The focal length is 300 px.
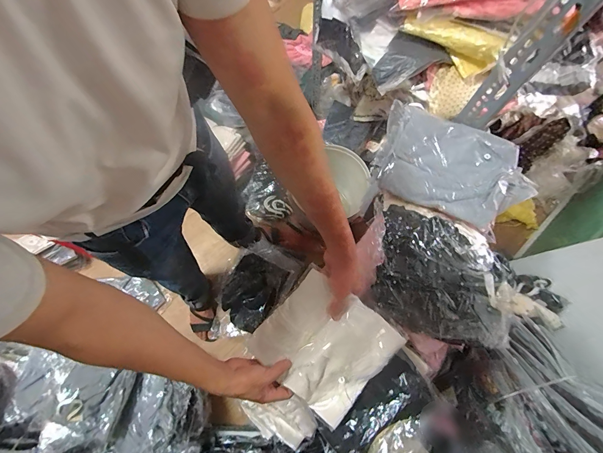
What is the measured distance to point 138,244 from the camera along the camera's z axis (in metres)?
0.558

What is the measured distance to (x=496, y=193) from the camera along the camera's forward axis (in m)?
0.639

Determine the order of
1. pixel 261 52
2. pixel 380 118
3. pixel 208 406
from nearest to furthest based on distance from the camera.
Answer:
1. pixel 261 52
2. pixel 208 406
3. pixel 380 118

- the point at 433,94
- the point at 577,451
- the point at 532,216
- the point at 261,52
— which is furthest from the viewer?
the point at 532,216

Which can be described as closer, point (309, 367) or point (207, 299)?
point (309, 367)

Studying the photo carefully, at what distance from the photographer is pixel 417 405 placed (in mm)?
566

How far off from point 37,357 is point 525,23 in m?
1.671

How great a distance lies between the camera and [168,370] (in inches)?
16.90

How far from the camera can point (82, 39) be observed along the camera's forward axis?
0.195 meters

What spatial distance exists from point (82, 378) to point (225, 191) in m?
0.685

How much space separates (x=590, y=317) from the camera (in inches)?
28.52

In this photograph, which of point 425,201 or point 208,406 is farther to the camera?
point 208,406

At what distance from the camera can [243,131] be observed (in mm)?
1279

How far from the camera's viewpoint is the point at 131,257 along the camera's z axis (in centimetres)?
60.1

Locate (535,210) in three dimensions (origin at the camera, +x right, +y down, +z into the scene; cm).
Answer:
(105.6, -7.4, 136.4)

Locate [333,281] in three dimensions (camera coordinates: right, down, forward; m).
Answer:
(0.057, 0.097, 0.529)

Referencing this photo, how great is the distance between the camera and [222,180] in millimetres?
909

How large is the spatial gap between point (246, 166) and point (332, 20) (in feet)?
2.172

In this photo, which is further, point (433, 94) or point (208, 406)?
point (208, 406)

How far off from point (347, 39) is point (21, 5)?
0.845 m

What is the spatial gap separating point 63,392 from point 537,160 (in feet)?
6.475

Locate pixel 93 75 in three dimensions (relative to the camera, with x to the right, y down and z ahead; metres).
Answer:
(-0.149, -0.108, 0.217)

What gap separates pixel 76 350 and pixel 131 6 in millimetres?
360
